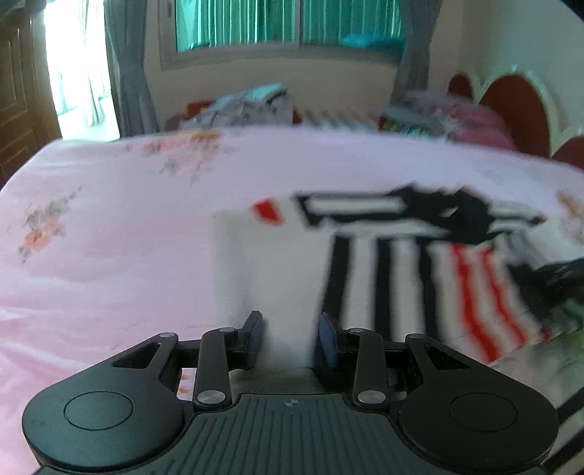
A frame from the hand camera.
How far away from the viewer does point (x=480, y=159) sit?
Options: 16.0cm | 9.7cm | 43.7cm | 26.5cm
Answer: 43.7cm
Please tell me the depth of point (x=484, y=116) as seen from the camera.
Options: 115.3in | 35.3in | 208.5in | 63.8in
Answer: 35.3in
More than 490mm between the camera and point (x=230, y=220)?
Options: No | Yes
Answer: No
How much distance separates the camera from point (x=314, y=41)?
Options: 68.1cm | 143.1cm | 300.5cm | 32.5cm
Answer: 143.1cm
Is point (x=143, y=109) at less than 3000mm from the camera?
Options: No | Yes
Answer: Yes
